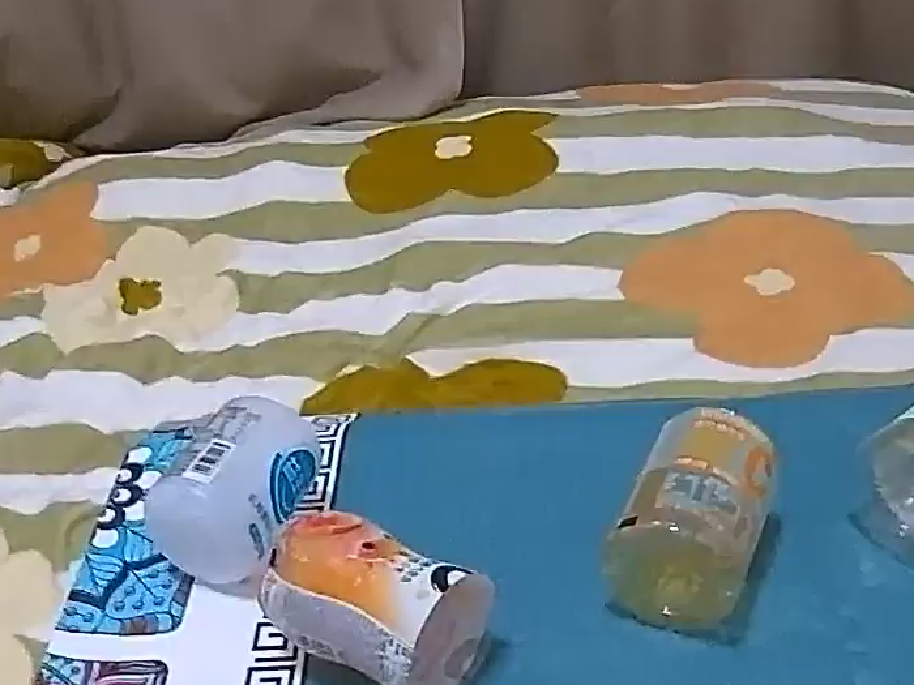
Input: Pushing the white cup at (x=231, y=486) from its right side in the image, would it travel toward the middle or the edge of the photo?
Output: the edge
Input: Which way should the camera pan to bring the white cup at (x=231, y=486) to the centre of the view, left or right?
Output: left
